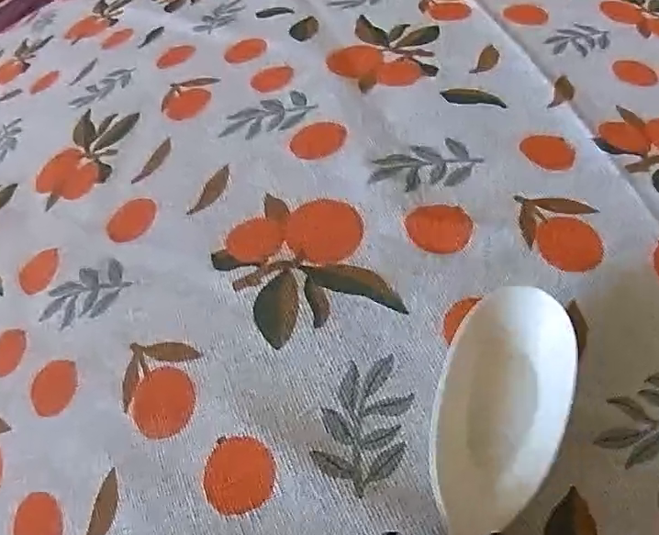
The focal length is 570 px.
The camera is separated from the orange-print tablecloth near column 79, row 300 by 18.7 cm.
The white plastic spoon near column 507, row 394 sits 13.0 cm from the camera.
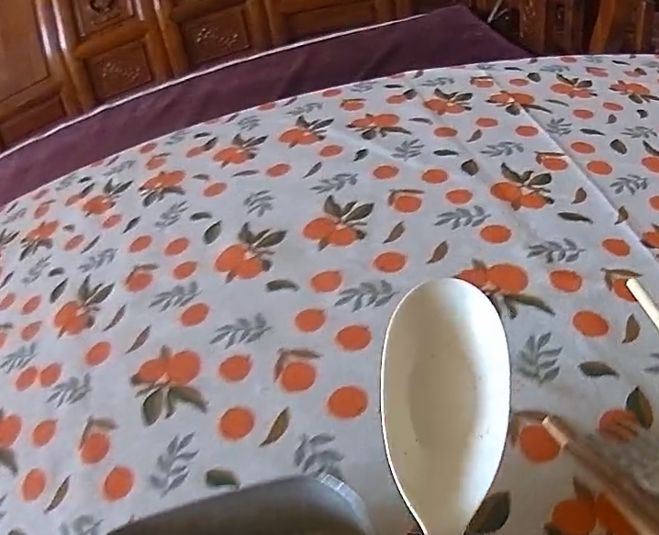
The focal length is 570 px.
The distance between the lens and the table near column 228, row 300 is 37.3 cm.
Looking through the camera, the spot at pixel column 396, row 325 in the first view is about 15.6 cm away.
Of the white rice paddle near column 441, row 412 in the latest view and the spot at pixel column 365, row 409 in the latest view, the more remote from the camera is the spot at pixel column 365, row 409 in the latest view.
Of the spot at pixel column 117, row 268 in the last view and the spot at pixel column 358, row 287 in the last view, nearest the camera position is the spot at pixel column 358, row 287 in the last view.
